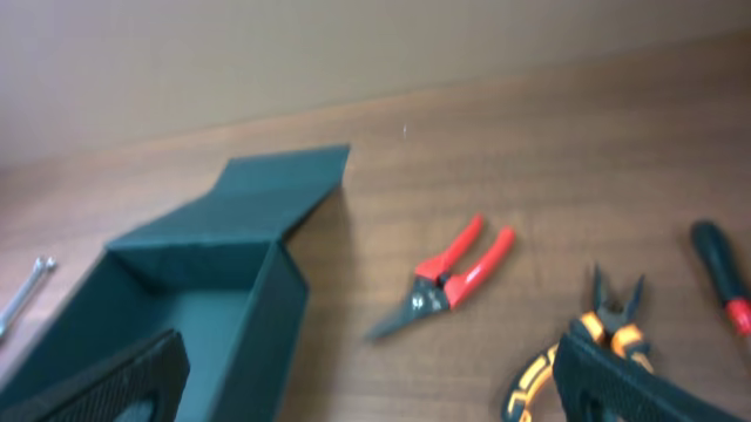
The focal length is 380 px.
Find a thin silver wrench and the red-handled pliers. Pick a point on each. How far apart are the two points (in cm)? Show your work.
Thin silver wrench: pixel (45, 264), depth ~ 51.7 cm
Red-handled pliers: pixel (441, 288), depth ~ 33.7 cm
Offset in the image plane ~ 51.1 cm
Depth offset = 51.7 - 33.7 = 18.0 cm
Straight-line distance = sqrt(offset in the image plane**2 + depth offset**2) = sqrt(51.1**2 + 18.0**2) = 54.2 cm
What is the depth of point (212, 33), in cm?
56.4
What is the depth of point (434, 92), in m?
0.600
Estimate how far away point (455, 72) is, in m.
0.583
